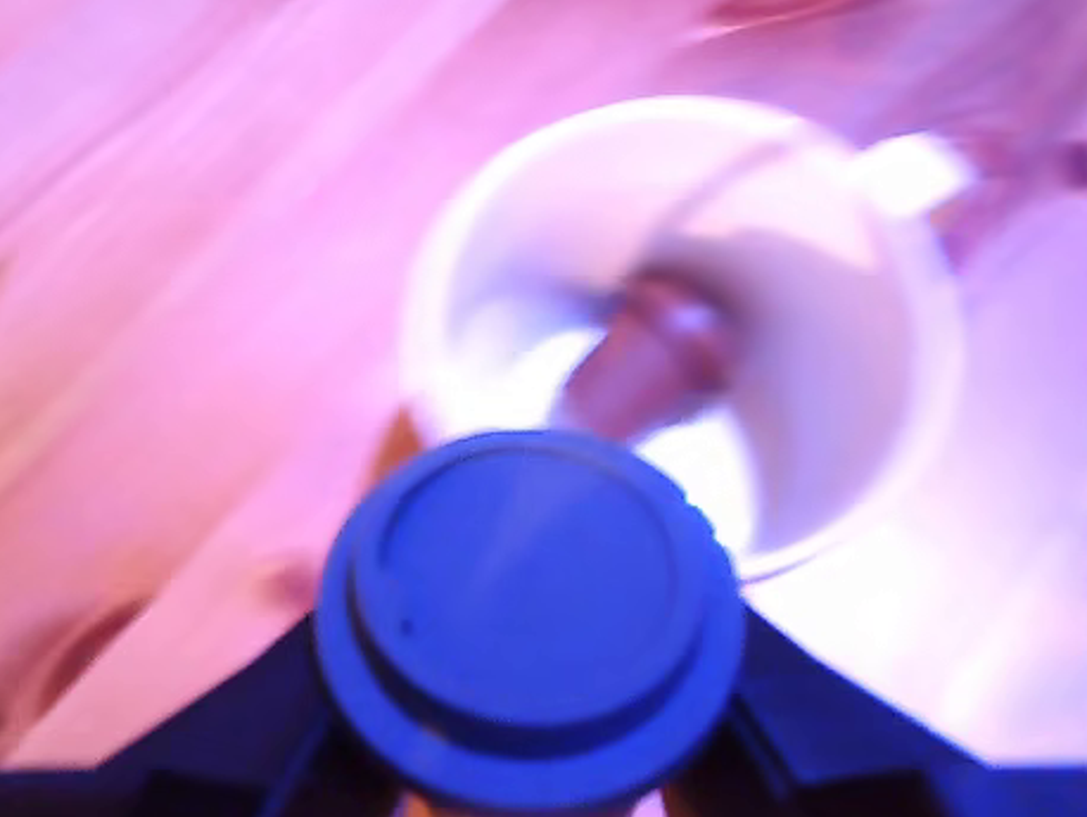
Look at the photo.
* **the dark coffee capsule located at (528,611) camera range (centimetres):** 7.8
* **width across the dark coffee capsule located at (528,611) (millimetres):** 33
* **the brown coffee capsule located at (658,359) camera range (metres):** 0.221
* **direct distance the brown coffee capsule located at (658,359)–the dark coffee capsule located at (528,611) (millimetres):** 147
